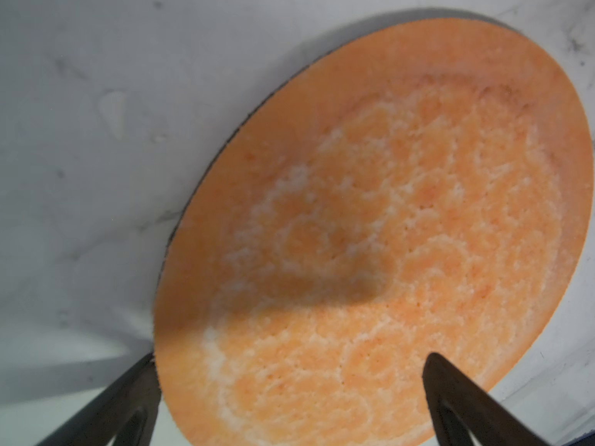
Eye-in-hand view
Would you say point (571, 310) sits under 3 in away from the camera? Nope.
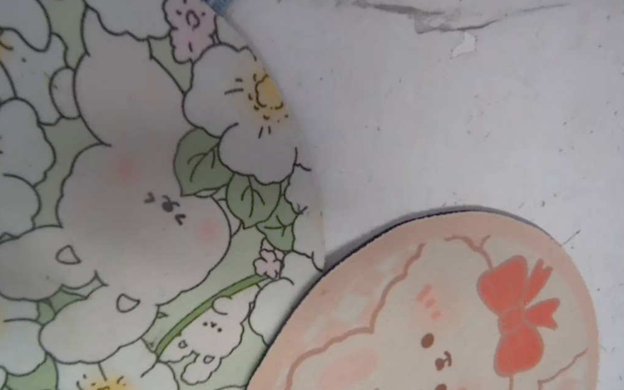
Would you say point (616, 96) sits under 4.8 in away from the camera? Nope.
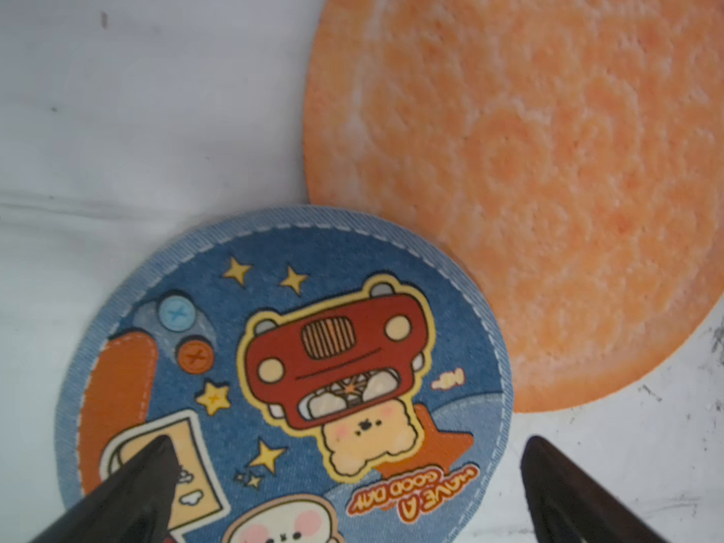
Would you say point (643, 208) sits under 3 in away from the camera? Nope.
